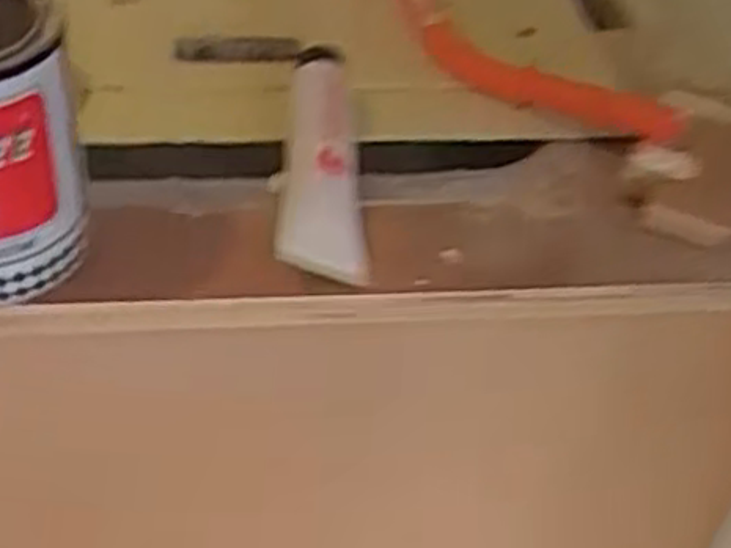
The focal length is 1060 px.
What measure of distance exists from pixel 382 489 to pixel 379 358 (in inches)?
5.28

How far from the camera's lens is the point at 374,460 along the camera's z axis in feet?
2.110

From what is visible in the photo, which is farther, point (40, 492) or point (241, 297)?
point (40, 492)

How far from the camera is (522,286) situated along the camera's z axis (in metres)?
0.535

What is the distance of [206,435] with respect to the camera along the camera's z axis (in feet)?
1.988

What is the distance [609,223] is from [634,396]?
110mm

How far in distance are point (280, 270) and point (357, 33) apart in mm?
213

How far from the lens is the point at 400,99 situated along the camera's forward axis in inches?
24.84

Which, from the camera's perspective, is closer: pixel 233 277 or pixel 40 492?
pixel 233 277

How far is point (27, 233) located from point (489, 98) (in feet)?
0.979

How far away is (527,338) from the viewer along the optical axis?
561mm

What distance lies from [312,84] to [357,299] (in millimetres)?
151

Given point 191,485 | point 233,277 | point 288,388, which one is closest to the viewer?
point 233,277

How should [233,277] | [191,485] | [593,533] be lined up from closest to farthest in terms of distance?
1. [233,277]
2. [191,485]
3. [593,533]

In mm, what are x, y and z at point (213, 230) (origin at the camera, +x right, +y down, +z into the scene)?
(-81, -23, 555)

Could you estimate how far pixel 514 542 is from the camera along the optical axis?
2.335 feet

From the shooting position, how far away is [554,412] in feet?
2.031

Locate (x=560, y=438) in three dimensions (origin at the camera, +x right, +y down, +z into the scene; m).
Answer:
(0.117, 0.100, 0.640)

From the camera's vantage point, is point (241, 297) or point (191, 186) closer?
point (241, 297)

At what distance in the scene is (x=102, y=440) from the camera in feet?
1.963

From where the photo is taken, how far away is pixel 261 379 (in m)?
0.567

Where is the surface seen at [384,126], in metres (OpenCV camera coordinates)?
(0.011, -0.086, 0.621)

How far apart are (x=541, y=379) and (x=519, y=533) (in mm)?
160
